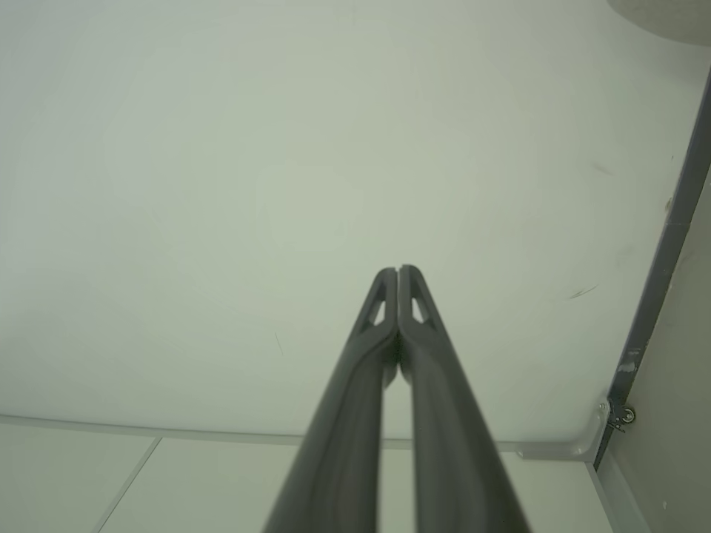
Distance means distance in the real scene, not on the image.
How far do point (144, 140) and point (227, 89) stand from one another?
0.191m

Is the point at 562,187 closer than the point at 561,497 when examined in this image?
Yes

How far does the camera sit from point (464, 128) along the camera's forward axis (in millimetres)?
646

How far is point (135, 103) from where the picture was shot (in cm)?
68.5

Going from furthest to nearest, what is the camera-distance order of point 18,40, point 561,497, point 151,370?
point 151,370 > point 561,497 > point 18,40

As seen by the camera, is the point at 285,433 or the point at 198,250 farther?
the point at 285,433

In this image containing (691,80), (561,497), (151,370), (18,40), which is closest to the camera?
(691,80)

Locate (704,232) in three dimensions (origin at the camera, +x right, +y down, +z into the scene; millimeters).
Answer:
(649, -67, 625)

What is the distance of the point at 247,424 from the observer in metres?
1.055

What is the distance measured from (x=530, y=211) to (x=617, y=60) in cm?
26.9

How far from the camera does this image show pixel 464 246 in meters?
0.749

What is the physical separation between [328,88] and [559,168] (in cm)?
43.4

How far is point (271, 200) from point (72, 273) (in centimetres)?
53.0

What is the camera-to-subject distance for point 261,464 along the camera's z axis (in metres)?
0.961

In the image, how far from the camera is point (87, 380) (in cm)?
107.3

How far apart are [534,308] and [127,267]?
3.028 ft

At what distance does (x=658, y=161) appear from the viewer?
2.047 ft

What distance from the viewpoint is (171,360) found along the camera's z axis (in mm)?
977

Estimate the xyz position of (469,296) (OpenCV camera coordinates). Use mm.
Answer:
(256, 67, 802)

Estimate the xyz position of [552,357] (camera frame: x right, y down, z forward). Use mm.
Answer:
(486, 224, 850)

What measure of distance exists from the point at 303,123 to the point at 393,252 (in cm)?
30.0

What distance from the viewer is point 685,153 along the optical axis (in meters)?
0.612
